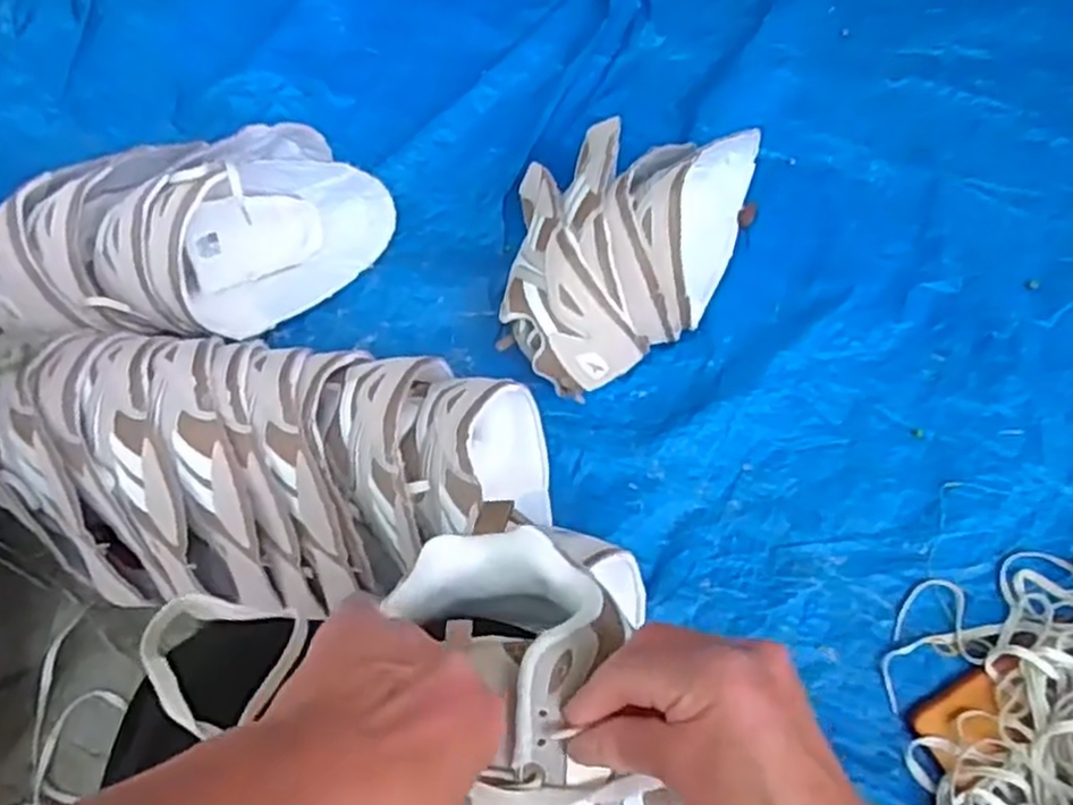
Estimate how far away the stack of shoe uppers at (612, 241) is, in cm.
77.9
